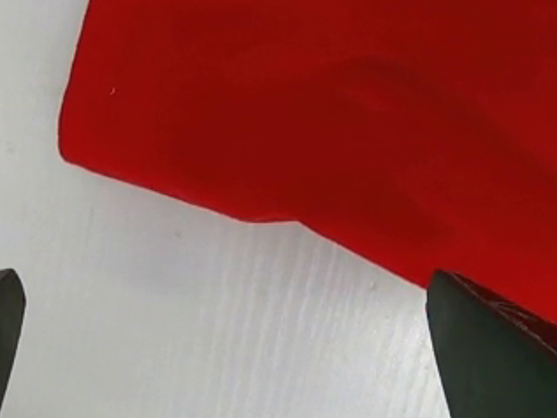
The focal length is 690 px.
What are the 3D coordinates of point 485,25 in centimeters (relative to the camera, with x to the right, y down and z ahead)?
(5.5, -4.9, 18.8)

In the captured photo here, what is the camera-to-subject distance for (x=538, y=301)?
0.201m

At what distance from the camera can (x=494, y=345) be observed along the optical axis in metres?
0.116

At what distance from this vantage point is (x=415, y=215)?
0.206 metres

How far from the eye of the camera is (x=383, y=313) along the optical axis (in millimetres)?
217

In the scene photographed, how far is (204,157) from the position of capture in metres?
0.219

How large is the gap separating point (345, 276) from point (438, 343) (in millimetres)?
72

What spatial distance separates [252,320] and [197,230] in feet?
0.115

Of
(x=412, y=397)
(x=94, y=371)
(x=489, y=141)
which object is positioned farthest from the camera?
(x=94, y=371)

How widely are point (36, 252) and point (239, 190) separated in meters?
0.086

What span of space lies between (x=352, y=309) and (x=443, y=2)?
9.5 centimetres

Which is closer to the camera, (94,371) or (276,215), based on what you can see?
(276,215)

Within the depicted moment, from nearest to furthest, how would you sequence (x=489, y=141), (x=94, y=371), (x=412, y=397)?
(x=489, y=141) → (x=412, y=397) → (x=94, y=371)

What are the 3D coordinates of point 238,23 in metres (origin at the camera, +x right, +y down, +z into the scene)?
(-0.012, -0.055, 0.205)

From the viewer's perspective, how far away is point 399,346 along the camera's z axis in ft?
0.716

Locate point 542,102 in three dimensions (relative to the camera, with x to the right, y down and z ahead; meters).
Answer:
(0.070, -0.028, 0.189)

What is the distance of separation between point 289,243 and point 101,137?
0.072m

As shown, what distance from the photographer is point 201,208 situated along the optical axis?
22.6cm

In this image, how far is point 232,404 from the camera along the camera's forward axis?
241mm

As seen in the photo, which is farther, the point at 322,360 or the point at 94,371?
the point at 94,371

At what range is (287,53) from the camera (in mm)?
204

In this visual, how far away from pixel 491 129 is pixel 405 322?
0.210ft
